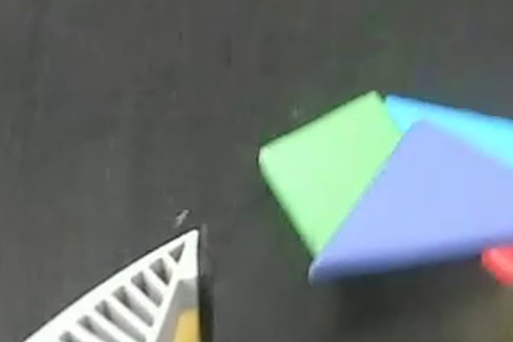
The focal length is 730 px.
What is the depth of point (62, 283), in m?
0.180
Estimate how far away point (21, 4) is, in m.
0.226
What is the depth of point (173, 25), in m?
0.217
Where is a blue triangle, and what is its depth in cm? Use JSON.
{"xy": [441, 202], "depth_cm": 16.4}
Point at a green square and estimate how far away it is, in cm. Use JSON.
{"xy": [318, 166], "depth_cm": 18.0}
